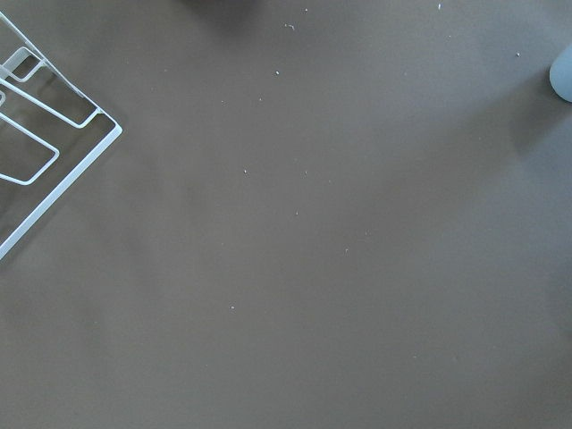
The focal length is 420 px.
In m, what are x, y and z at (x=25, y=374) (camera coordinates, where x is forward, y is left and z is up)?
(0.365, 0.230, -0.139)

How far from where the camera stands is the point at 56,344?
1.217 ft

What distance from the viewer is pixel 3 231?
1.261ft

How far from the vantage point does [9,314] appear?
0.373 meters

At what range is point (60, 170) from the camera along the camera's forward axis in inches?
15.61

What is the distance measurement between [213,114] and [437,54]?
246 millimetres

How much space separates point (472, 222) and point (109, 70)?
15.49 inches

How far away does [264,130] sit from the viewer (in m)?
0.417

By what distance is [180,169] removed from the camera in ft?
1.328

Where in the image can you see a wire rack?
(36, 134)

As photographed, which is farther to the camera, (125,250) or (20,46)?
(20,46)

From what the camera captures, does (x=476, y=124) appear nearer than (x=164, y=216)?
No

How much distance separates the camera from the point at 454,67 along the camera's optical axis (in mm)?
440

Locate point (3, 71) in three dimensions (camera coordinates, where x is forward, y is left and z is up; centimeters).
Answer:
(39.9, 27.3, 14.1)

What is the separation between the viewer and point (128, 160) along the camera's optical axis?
403mm

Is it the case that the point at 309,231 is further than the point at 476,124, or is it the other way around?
the point at 476,124

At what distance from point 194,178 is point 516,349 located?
34.8 cm

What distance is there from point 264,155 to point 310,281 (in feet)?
0.430
